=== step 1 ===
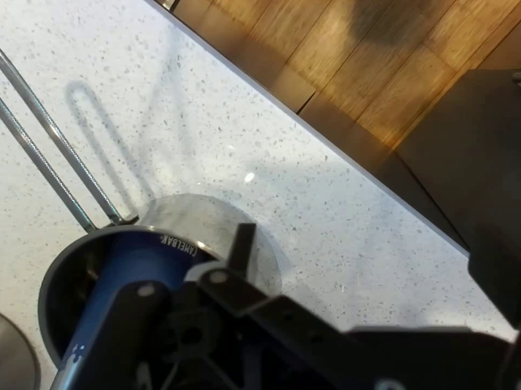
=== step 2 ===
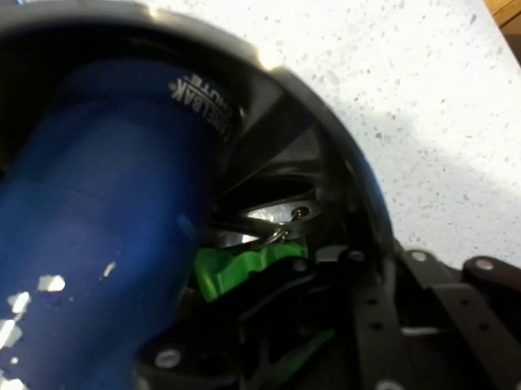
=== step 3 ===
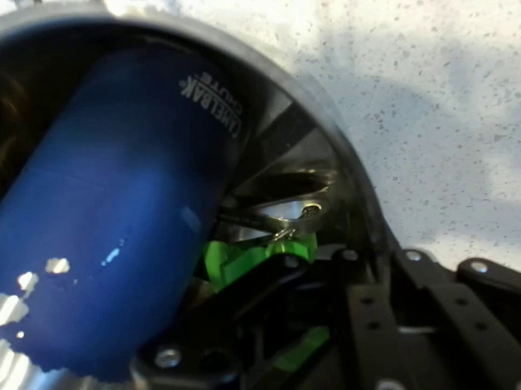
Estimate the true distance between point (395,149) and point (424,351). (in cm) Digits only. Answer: 18.0
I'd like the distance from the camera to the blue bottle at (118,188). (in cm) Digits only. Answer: 11.8
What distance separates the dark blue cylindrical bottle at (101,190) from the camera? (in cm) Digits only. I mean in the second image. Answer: 11.8
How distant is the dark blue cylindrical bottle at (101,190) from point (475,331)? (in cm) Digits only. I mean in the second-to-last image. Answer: 10.3
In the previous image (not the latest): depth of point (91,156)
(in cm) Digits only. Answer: 12.1
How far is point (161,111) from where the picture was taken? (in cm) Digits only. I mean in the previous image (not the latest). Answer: 13.2
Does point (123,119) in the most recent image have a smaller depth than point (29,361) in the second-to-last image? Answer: No
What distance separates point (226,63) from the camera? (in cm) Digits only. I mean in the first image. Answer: 33.0
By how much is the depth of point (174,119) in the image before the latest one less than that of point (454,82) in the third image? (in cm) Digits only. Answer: 9.1
